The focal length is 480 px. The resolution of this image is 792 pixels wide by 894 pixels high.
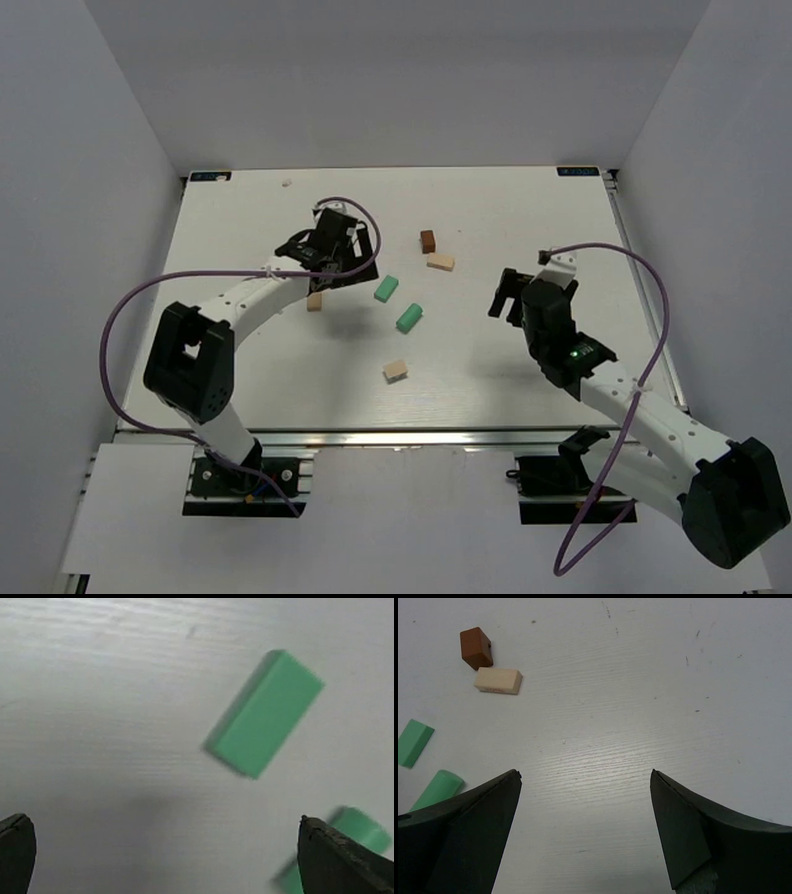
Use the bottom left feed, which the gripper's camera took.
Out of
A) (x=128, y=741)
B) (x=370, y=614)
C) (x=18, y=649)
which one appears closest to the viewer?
(x=18, y=649)

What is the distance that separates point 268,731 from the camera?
9.46 inches

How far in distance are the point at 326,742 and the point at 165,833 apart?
10.1cm

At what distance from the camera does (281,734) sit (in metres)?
0.242

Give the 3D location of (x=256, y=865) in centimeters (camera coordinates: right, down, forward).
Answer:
(3.3, 6.7, 26.6)

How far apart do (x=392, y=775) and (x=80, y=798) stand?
177 millimetres

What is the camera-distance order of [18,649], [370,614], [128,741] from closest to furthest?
[18,649]
[128,741]
[370,614]

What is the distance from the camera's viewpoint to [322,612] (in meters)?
0.250

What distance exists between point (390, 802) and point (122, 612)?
0.612 ft

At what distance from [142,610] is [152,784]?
8.4cm

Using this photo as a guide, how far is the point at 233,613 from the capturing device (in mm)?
238

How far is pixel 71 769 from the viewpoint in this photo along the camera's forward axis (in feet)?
0.755

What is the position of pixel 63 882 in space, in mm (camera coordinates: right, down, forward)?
(-69, 70, 239)

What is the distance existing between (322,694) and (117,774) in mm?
116

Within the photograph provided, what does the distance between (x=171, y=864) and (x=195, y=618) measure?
127mm

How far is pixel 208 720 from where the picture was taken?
0.244 metres

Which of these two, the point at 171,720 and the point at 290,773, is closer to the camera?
the point at 171,720

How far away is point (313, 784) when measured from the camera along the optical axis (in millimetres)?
266

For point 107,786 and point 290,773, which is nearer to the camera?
point 107,786

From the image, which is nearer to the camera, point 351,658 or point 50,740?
point 50,740

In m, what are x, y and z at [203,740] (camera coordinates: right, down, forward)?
(0.003, -0.003, 0.245)

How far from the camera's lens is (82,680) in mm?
225

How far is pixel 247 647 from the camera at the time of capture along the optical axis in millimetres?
243
